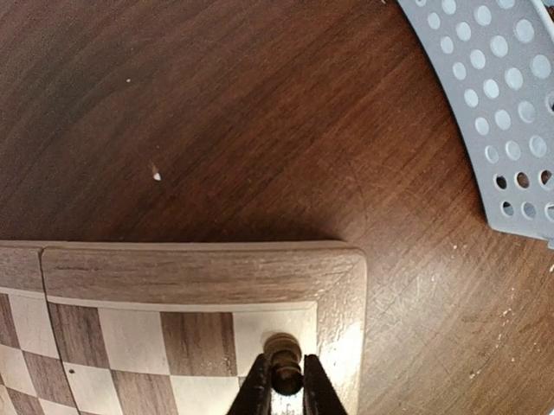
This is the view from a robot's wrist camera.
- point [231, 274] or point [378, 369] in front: Point [231, 274].
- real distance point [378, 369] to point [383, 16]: 201 mm.
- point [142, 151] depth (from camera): 125 mm.
